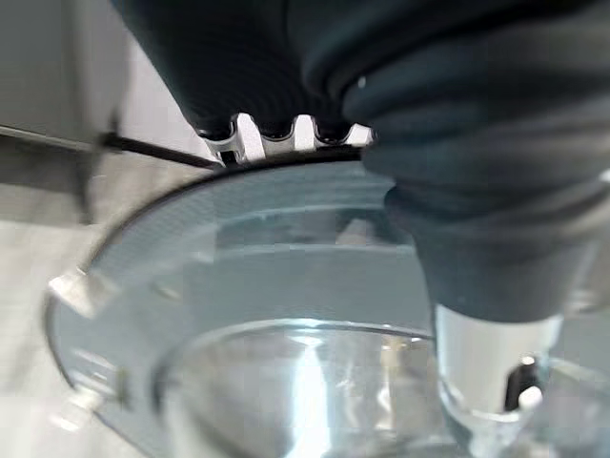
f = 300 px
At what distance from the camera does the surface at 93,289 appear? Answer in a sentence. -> Relative to the camera, the surface at 93,289 sits at a depth of 155 millimetres.
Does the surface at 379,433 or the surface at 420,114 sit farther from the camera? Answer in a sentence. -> For the surface at 379,433 versus the surface at 420,114, the deeper object is the surface at 379,433.
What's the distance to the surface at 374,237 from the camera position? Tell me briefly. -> The surface at 374,237 sits 116 millimetres from the camera.
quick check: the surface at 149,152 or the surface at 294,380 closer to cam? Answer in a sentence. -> Of the surface at 149,152 and the surface at 294,380, nearest the camera position is the surface at 294,380.
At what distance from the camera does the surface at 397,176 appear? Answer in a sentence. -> The camera sees the surface at 397,176 at a depth of 62 millimetres.
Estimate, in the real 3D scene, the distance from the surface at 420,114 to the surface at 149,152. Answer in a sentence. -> The distance from the surface at 420,114 to the surface at 149,152 is 1048 millimetres.
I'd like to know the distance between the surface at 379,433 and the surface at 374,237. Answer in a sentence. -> Measured point to point, the surface at 379,433 and the surface at 374,237 are 167 millimetres apart.
